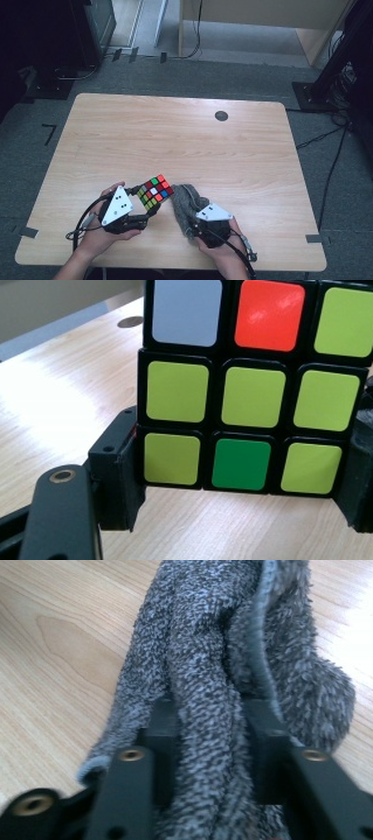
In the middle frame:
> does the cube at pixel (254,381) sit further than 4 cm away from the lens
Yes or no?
yes
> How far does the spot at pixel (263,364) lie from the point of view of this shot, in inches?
Roughly 2.8 in from the viewpoint.
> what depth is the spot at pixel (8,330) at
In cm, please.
I'd estimate 134.5 cm.
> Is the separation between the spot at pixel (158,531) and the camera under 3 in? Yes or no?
no
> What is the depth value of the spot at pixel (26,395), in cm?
35.1 cm, roughly.
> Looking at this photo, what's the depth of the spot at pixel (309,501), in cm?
Around 18.5 cm.
